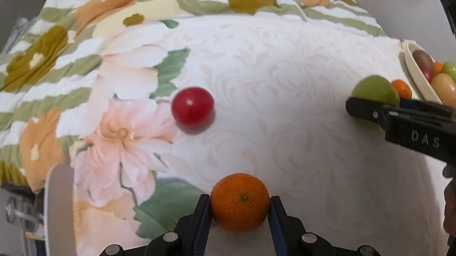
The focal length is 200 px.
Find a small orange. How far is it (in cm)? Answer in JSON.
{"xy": [240, 205], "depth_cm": 9.9}
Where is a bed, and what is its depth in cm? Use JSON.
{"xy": [306, 82], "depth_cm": 18.6}
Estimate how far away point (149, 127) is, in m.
0.148
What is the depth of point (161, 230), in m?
0.122
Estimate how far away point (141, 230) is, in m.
0.119
